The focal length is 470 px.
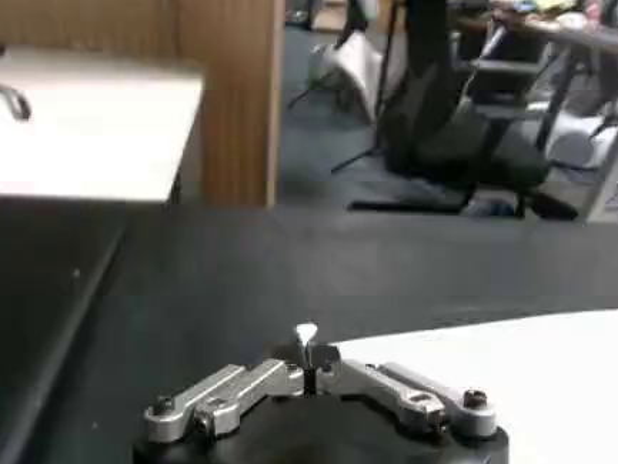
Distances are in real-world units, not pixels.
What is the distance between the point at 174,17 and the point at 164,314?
99.8 cm

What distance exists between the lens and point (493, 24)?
199.4cm

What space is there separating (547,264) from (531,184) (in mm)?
1260

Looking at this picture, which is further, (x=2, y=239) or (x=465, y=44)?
(x=465, y=44)

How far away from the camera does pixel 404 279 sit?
392 mm

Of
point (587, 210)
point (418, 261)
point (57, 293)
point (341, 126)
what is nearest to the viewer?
point (57, 293)

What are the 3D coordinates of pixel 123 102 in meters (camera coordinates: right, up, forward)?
(-0.292, 0.204, 0.724)

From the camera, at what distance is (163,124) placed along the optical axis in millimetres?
665

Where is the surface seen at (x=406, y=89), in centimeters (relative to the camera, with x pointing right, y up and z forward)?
(33.1, 49.0, 164.3)

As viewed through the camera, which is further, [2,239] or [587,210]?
[587,210]

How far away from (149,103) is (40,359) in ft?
1.758

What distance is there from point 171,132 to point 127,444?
1.584 ft

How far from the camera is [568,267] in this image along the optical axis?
42.8cm

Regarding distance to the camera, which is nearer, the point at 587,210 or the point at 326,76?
the point at 587,210

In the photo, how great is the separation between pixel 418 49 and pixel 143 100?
1058mm

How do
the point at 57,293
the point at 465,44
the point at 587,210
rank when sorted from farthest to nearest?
the point at 465,44, the point at 587,210, the point at 57,293

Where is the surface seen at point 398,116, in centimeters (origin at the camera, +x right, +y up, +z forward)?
(30.7, 39.7, 164.2)

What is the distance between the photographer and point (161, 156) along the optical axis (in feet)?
1.891

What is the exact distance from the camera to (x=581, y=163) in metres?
2.612

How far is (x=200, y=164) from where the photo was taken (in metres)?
1.071

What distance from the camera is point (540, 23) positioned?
1829 mm

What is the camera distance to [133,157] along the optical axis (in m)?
0.565

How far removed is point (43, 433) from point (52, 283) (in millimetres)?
131
